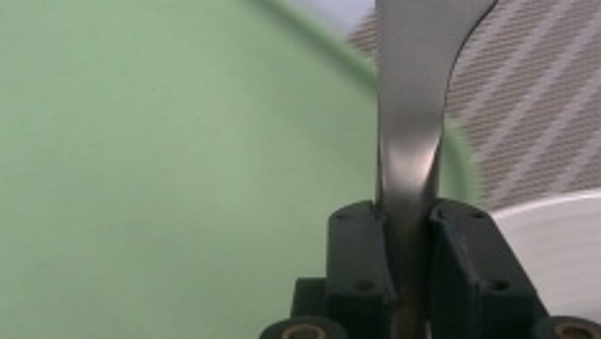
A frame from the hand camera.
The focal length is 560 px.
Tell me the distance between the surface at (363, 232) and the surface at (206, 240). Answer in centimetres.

11.2

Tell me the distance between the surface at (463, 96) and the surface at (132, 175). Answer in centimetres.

12.0

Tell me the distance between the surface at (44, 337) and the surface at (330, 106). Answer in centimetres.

12.8

